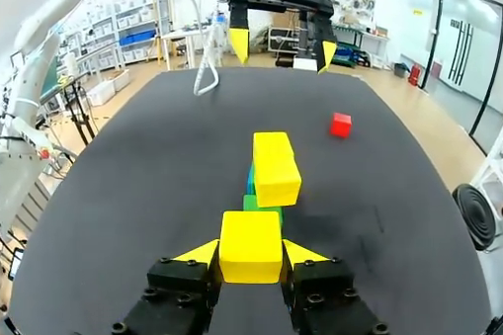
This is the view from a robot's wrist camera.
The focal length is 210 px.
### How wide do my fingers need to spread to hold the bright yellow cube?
2.9 centimeters.

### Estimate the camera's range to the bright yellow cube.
8.9 centimeters.

